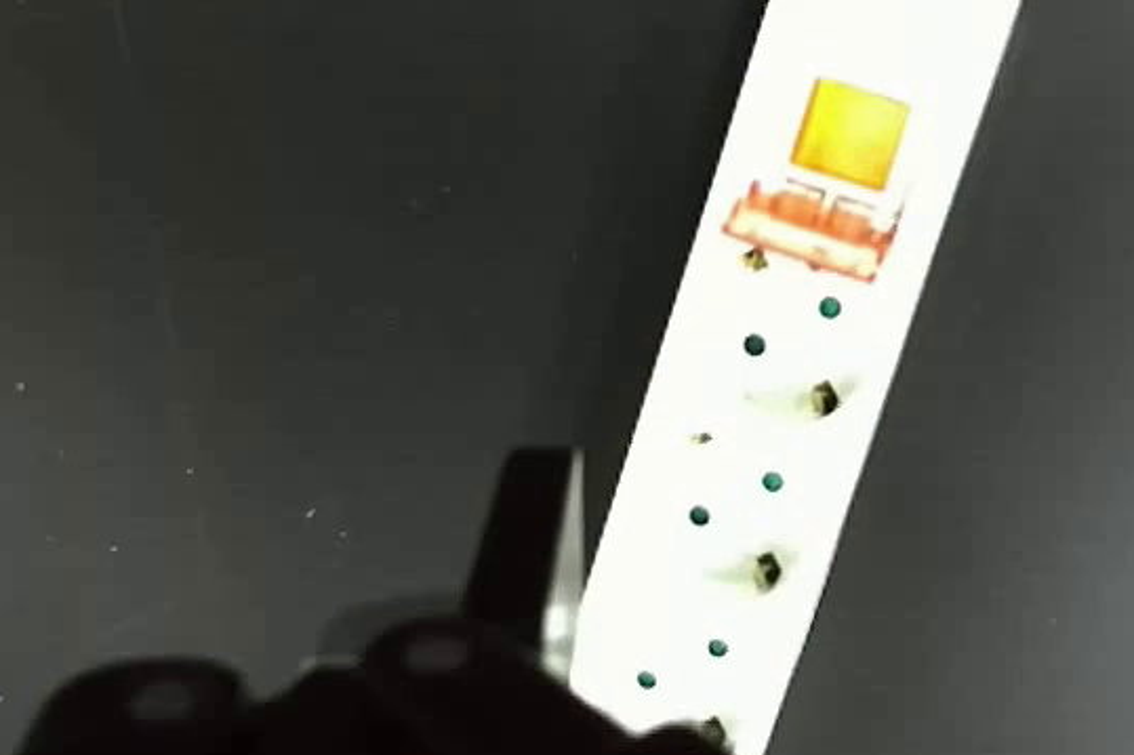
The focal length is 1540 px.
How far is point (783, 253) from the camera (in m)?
0.339
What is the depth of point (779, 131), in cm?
33.3
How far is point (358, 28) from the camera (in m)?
0.377
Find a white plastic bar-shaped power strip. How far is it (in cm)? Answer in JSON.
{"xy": [884, 30], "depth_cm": 32.5}
